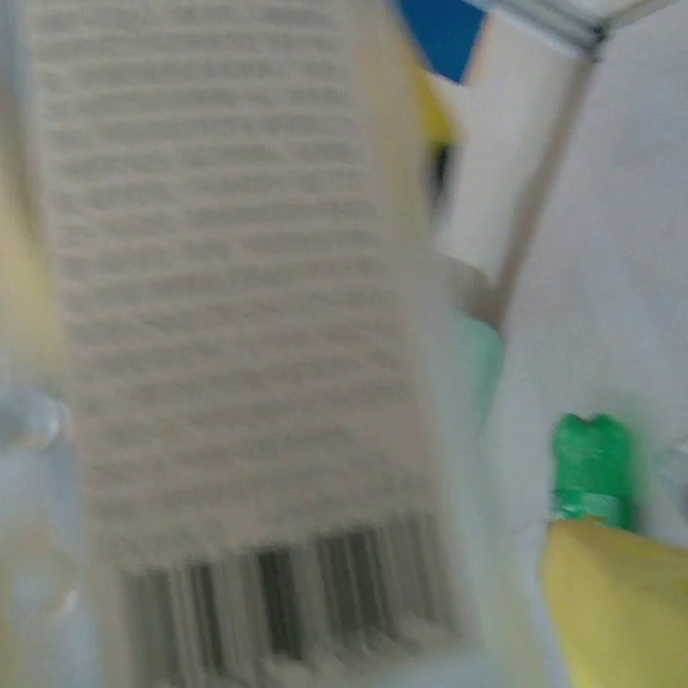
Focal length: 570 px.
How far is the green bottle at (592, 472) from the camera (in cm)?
44.7
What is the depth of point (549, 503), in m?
0.551
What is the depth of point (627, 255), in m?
0.551
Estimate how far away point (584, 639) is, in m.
0.087
